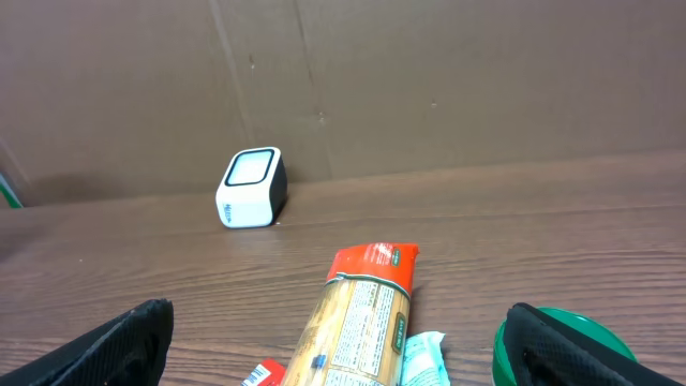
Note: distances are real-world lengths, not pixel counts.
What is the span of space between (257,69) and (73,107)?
0.431 m

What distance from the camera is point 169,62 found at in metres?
0.620

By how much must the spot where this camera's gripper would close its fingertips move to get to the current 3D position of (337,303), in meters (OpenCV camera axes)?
(-0.002, 0.055, 0.183)

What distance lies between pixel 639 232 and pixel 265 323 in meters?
0.408

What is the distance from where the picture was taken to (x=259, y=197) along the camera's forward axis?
51.2 cm

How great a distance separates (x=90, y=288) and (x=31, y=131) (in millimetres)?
538

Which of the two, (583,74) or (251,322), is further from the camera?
(583,74)

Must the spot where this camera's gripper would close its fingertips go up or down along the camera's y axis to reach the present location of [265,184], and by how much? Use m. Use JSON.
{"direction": "up", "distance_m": 0.045}

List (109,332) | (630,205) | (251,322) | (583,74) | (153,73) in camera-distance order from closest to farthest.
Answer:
1. (109,332)
2. (251,322)
3. (630,205)
4. (583,74)
5. (153,73)

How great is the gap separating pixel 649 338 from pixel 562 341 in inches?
11.14

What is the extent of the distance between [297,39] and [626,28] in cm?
46.5

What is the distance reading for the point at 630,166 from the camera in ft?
1.629

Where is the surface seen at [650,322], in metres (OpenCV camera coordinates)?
(0.248, 0.104, 0.275)

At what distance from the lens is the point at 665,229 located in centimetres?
36.5

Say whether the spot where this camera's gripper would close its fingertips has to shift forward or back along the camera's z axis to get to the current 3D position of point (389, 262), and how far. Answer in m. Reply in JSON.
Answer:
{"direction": "forward", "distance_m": 0.209}

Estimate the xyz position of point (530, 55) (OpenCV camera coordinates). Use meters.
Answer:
(0.277, -0.198, 0.502)

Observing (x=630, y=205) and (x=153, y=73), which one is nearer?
(x=630, y=205)

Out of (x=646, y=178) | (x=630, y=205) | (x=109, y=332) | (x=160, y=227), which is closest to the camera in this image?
(x=109, y=332)

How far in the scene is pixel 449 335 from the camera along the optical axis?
11.78 inches

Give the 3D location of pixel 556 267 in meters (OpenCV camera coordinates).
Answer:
(0.218, 0.076, 0.346)

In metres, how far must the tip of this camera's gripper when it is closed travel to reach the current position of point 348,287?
0.198

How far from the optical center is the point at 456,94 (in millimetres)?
548

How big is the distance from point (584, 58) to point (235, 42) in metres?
0.534

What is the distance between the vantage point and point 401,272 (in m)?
0.300

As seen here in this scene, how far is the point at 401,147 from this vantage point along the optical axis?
60.4 cm

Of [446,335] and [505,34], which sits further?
[505,34]

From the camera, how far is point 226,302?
1.281 feet
